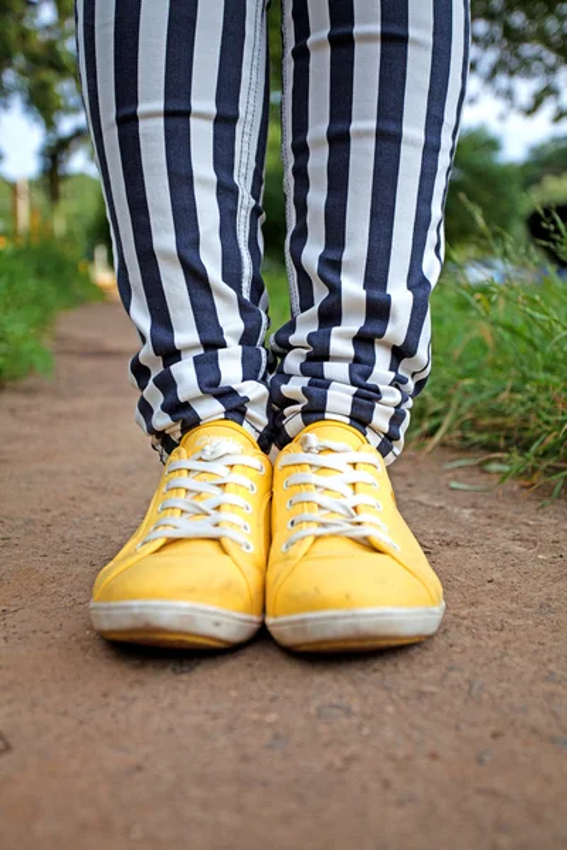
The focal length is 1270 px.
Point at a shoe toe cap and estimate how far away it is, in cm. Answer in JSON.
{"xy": [350, 585], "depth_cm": 68.9}
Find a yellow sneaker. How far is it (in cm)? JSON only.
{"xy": [343, 551], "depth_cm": 72.0}
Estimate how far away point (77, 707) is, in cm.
65.1
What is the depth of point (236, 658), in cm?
70.1
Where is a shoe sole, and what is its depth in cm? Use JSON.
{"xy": [355, 628], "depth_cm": 67.9}
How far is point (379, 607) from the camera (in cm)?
68.5
